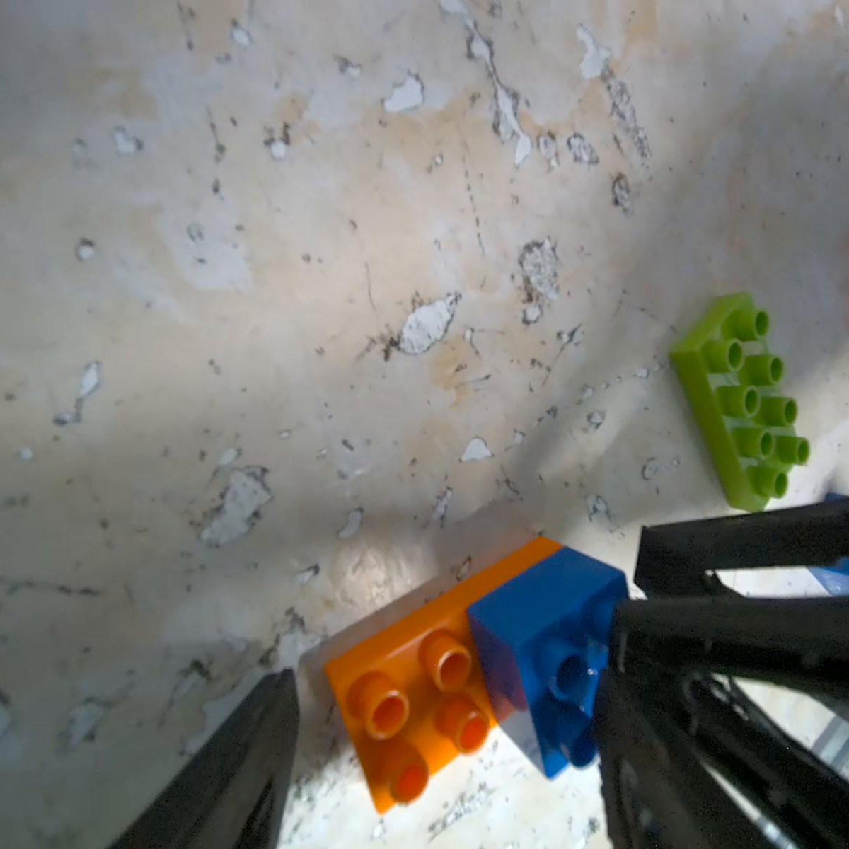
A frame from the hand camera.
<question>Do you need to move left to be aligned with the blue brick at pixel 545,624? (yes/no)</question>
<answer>No</answer>
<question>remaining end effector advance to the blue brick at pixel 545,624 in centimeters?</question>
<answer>0.8</answer>
